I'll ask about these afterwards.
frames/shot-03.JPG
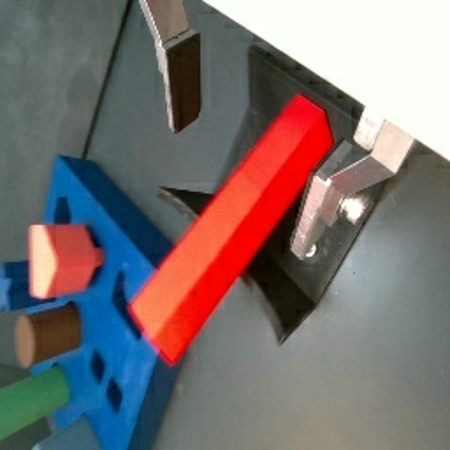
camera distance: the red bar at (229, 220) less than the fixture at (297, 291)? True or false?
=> True.
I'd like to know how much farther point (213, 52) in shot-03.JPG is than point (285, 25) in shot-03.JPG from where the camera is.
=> 0.196 m.
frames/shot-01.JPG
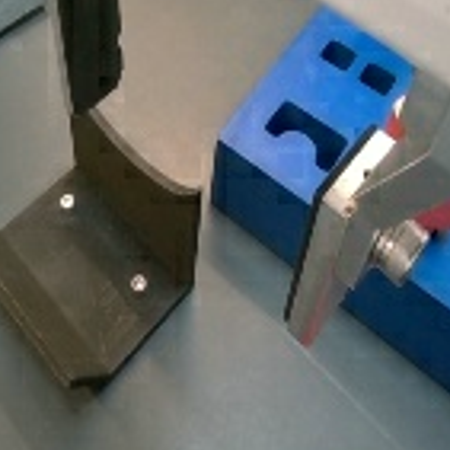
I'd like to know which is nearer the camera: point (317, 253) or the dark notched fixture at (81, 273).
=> Point (317, 253).
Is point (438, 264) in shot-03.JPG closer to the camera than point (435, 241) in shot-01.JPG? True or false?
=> True.
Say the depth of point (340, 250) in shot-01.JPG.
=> 0.119 m.
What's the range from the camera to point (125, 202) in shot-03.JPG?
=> 0.325 m.
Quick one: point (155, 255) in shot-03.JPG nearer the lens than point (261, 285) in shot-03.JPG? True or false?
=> False.
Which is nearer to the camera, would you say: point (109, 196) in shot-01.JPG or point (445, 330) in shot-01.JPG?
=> Point (445, 330) in shot-01.JPG.
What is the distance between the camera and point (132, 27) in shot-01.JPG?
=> 0.479 m.
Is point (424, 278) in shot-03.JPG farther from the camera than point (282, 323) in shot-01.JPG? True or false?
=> False.
